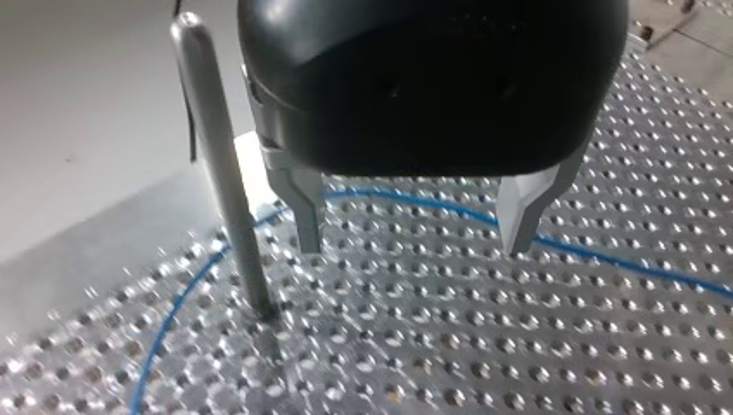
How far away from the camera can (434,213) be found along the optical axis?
32.2 centimetres

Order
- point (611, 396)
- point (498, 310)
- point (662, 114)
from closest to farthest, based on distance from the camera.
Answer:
point (611, 396) → point (498, 310) → point (662, 114)

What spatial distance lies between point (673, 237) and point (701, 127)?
0.120 metres

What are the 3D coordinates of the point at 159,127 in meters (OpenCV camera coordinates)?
(-0.146, -0.067, 0.363)

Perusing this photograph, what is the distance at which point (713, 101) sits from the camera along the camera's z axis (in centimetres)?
40.6

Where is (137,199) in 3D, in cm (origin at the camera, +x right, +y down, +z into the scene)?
(-14.2, -1.5, 31.8)

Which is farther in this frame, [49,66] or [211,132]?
[49,66]

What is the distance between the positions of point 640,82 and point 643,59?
0.112 feet

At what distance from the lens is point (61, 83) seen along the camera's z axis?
389mm

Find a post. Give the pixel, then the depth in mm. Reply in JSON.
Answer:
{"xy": [215, 173], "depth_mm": 197}

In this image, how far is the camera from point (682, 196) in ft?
1.121

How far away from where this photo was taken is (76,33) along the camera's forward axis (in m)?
0.430

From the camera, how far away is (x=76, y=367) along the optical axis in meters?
0.252

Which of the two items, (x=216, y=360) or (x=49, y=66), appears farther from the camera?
(x=49, y=66)

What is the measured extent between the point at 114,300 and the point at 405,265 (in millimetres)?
155

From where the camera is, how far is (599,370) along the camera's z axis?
0.262 metres

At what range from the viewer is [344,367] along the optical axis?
0.843 ft

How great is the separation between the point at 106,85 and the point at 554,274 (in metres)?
0.339
